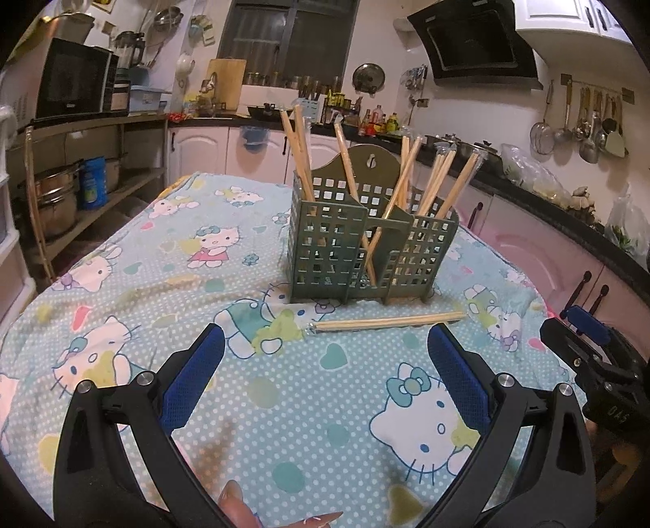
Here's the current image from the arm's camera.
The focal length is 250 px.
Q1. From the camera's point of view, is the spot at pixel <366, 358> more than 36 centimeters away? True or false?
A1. False.

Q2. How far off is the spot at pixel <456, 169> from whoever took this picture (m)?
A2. 0.695 meters.

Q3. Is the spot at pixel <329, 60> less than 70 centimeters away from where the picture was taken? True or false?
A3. False.

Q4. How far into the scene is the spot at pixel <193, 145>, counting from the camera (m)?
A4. 1.333 meters.

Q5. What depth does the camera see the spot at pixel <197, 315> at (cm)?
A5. 20.6 centimeters.

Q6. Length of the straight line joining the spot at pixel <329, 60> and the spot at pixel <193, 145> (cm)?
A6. 142.7 centimeters.

